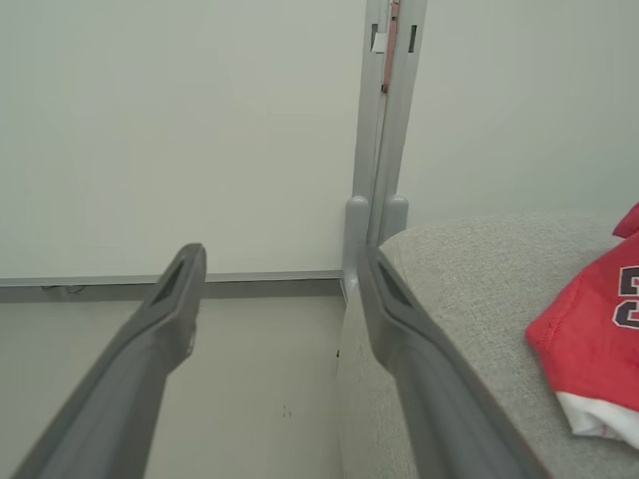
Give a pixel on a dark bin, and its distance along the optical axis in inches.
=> No dark bin in this image
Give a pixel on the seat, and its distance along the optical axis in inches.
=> (467,272), 12.1 in
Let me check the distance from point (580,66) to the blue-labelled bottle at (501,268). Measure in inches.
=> No blue-labelled bottle in view
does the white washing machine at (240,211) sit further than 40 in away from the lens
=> Not in view
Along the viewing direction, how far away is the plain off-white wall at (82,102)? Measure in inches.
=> 20.4 in
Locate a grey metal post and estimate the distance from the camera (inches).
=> (395,102), 23.0 in
